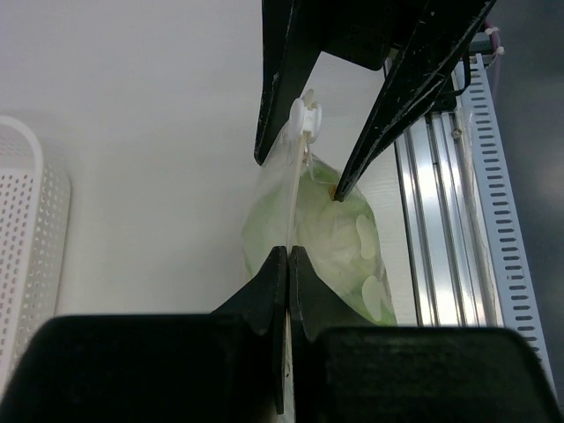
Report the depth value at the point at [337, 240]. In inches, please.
approx. 7.4in

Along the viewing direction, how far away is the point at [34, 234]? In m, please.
approx. 0.357m

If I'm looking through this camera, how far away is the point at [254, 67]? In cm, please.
approx. 47.9cm

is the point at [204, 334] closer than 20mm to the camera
no

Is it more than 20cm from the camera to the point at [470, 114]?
yes

